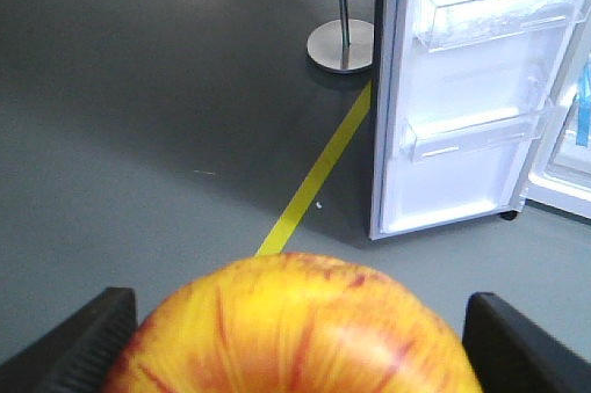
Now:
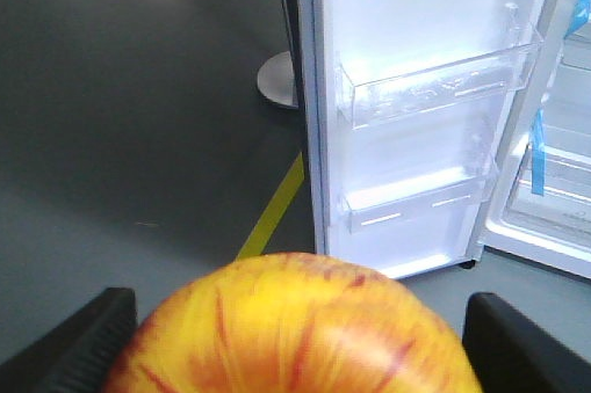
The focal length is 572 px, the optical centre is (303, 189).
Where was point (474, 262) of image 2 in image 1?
[515, 213]
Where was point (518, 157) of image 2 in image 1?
[565, 107]
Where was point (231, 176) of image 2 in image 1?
[283, 132]
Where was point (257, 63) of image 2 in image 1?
[306, 31]
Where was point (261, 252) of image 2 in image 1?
[312, 200]
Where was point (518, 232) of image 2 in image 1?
[560, 184]
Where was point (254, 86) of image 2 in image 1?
[305, 52]
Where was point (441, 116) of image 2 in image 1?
[503, 52]
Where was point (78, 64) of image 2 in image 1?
[136, 29]
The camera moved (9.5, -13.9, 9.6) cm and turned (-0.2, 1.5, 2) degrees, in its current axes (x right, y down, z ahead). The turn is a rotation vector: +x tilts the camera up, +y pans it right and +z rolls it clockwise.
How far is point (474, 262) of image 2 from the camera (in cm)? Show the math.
In image 1: (515, 213)
Lens distortion: small
With the camera's turn undone = (515, 213) rotated by (0.2, -1.5, -2) degrees = (499, 204)
Parallax in y = 204 - 262 = -58 px
Pixels from centre = 204 - 189 = 15 px
Depth = (focal length * move down - pixels from centre * move ahead) / parallax = (572 * (-13.9) - 15 * 9.6) / (-58) = (-7950.8 - 144) / (-58) = -8094.8 / (-58) = 139.6 cm
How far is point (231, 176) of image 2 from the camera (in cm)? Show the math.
In image 1: (283, 132)
Lens distortion: small
With the camera's turn undone = (283, 132) rotated by (0.2, -1.5, -2) degrees = (266, 131)
Parallax in y = 131 - 176 = -45 px
Pixels from centre = 131 - 189 = -58 px
Depth = (focal length * move down - pixels from centre * move ahead) / parallax = (572 * (-13.9) - (-58) * 9.6) / (-45) = (-7950.8 - (-556.8)) / (-45) = -7394 / (-45) = 164.3 cm
